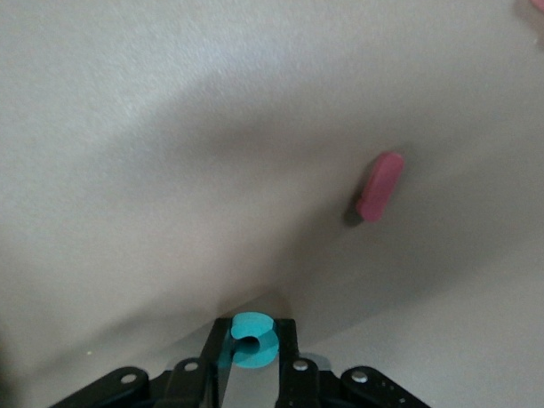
Query: Could you estimate how far the spot at (x=88, y=105) is from the camera? A rough figure will do.
Result: The spot at (x=88, y=105) sits about 0.13 meters away.
Query: Taking depth into account, what's the distance between the spot at (x=428, y=145) and the spot at (x=260, y=138)? A rough figure will do.
Result: Roughly 0.07 meters in a straight line.
Query: depth of the spot at (x=13, y=148)
A rough figure will do.
Result: Close to 0.13 meters.
Query: please estimate depth for the spot at (x=428, y=145)
A rough figure will do.
Result: Somewhere near 0.14 meters.
Query: Please tell me the depth of the spot at (x=97, y=216) as seen from the camera. A rough figure will do.
Result: The depth is 0.14 meters.
Query: Find the depth of the spot at (x=354, y=141). A rough figure will do.
Result: Maybe 0.13 meters.
Query: Could you tell me how far apart the spot at (x=13, y=148) and the spot at (x=354, y=141) really are? A rough figure will do.
Result: It's about 0.13 meters.
